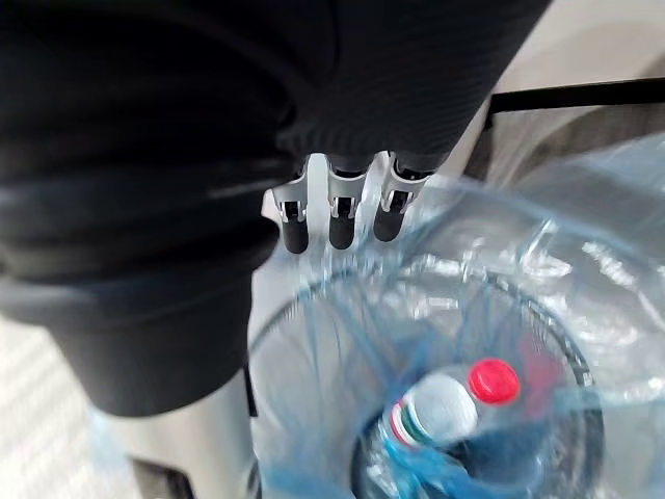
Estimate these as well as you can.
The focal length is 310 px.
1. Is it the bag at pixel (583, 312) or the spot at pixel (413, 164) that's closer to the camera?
The spot at pixel (413, 164)
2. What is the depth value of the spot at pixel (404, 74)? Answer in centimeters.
5.7 cm
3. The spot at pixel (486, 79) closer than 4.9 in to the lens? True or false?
True
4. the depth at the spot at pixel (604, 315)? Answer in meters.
0.214 m
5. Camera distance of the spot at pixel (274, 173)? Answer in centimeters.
6.9 cm
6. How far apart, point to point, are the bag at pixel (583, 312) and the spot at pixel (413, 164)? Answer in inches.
8.2 in
